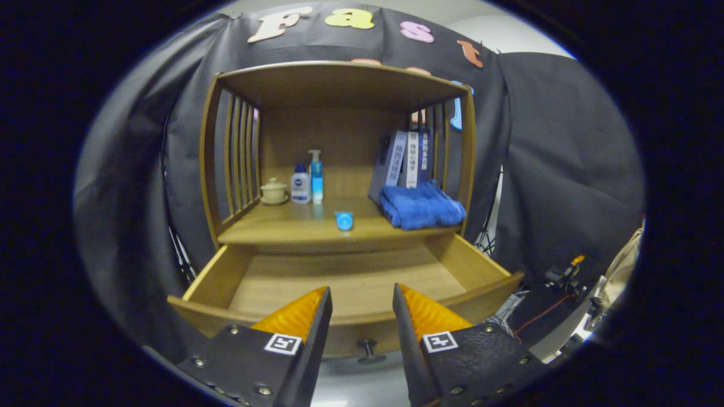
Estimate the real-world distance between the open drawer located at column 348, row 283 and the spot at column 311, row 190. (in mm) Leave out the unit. 348
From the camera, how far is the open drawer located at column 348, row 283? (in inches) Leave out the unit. 15.3
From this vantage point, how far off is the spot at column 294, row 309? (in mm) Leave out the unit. 97
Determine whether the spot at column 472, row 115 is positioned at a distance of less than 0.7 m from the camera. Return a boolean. True
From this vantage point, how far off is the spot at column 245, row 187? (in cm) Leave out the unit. 47.8
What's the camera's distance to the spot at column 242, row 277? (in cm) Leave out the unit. 35.9
